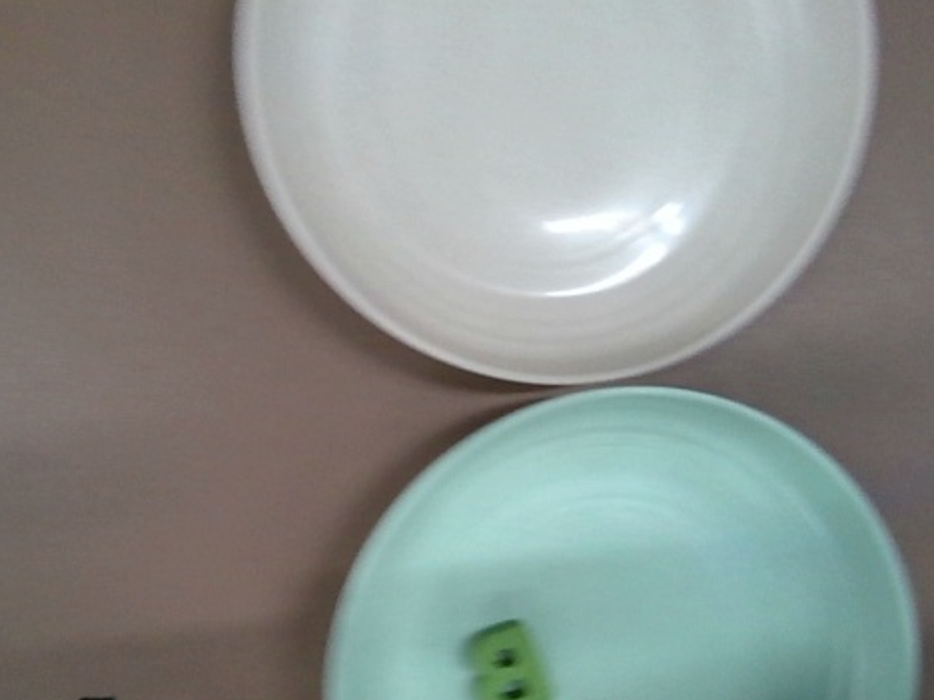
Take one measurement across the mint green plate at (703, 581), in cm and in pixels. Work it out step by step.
Actual size ≈ 19.7 cm
Opposite edges: (326, 697), (909, 592)
Size in pixels = sqrt((909 - 326)^2 + (697 - 592)^2) = 592 px
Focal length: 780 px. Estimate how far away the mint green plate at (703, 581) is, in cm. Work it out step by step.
Depth = focal length * actual size / size in pixels = 780 * 19.7 / 592 = 26.0 cm
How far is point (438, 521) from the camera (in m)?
0.258
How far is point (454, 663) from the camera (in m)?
0.268
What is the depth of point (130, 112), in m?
0.252
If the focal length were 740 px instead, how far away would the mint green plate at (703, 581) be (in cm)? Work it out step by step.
Depth = focal length * actual size / size in pixels = 740 * 19.7 / 592 = 24.6 cm
